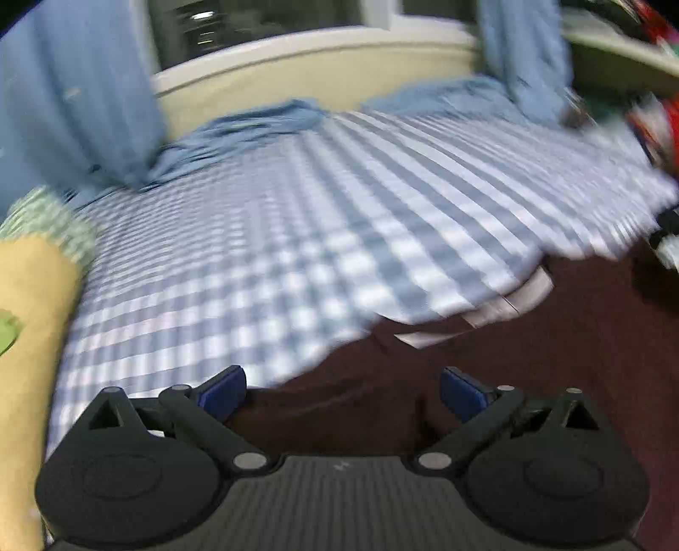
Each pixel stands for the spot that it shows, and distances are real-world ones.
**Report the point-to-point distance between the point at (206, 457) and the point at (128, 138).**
approx. 876 millimeters

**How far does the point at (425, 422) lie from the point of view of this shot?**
approx. 189 millimeters

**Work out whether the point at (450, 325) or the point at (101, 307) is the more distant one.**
the point at (101, 307)

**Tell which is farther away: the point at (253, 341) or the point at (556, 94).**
the point at (556, 94)

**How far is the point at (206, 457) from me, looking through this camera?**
approx. 56 millimeters

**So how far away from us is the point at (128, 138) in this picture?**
approx. 601 millimeters

